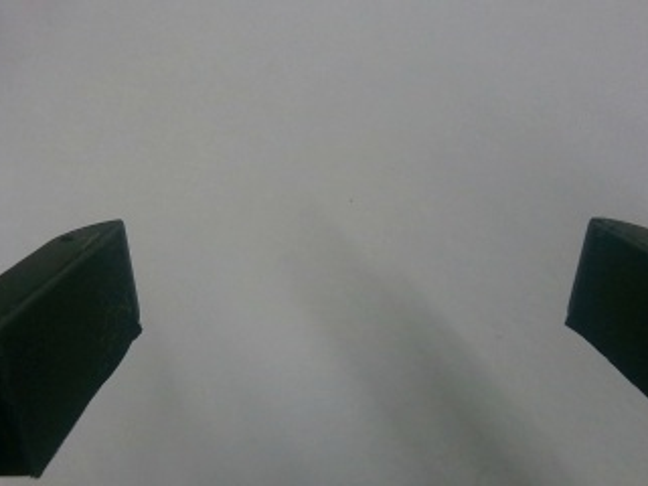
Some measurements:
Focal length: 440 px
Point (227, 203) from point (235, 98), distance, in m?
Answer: 0.055 m
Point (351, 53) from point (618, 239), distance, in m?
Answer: 0.159 m
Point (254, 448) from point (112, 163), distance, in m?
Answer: 0.135 m
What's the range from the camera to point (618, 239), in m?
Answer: 0.079 m
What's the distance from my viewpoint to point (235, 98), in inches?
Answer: 7.9 in
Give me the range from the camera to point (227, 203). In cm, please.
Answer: 17.9 cm
